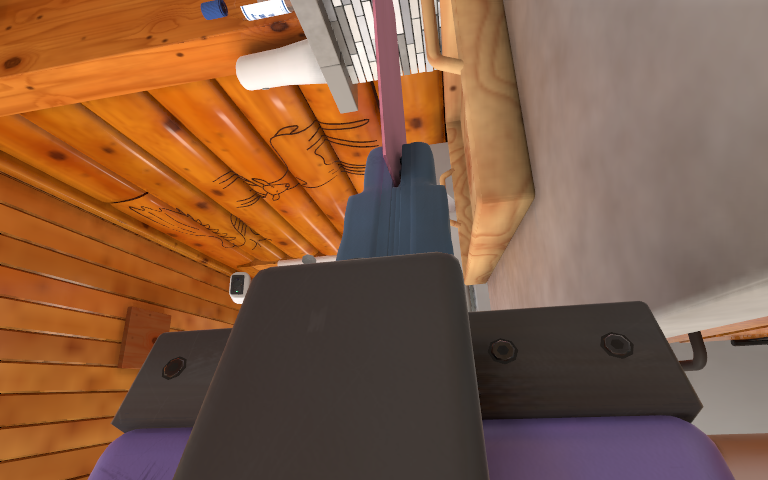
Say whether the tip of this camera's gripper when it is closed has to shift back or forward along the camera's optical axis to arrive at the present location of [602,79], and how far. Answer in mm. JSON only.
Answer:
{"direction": "back", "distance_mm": 22}

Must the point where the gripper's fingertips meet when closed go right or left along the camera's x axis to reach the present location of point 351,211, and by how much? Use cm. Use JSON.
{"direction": "left", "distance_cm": 1.7}

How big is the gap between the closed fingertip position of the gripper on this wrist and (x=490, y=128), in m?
0.128

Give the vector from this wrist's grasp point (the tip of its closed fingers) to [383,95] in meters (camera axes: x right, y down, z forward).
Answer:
(-0.008, -0.019, -0.035)

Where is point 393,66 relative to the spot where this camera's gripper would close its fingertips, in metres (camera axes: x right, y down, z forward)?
(-0.004, -0.048, 0.013)

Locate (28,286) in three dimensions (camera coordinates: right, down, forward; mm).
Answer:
(-1117, 146, 1258)

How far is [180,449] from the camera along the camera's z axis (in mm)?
64

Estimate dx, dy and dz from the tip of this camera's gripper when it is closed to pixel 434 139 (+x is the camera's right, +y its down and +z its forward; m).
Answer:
(0.148, -0.284, 1.075)

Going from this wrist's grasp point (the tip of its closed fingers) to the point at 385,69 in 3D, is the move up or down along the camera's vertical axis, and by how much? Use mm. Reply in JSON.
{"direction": "up", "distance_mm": 33}

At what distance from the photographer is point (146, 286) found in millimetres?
1746

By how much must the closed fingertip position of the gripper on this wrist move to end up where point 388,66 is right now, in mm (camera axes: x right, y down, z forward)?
(-6, -39, -9)

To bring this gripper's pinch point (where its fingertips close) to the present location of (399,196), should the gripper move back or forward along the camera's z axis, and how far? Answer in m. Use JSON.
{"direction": "back", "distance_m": 0.033}

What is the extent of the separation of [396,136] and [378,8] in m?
0.042

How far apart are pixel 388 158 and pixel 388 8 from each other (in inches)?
3.96

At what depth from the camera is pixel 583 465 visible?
2.05 inches

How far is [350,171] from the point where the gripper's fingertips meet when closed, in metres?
1.270

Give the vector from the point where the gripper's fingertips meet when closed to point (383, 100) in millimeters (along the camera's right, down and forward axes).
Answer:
(-8, -17, -36)

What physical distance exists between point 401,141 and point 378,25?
0.048 meters

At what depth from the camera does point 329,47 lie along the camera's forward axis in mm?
687

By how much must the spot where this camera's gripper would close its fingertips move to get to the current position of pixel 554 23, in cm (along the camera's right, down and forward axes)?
(6.8, -7.1, 2.1)
